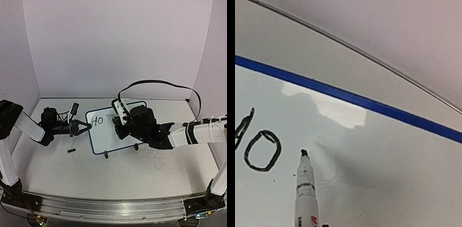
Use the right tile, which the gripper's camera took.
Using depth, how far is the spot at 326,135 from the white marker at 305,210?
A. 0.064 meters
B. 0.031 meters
A.
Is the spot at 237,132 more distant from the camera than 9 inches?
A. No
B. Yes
A.
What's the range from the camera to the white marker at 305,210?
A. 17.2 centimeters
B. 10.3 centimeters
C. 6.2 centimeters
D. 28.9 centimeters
B.
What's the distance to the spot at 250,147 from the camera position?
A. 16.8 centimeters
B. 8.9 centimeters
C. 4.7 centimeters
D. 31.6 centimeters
A.
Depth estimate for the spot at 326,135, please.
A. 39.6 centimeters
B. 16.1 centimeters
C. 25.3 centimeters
B.
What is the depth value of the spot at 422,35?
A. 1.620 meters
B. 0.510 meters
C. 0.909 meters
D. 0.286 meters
B.
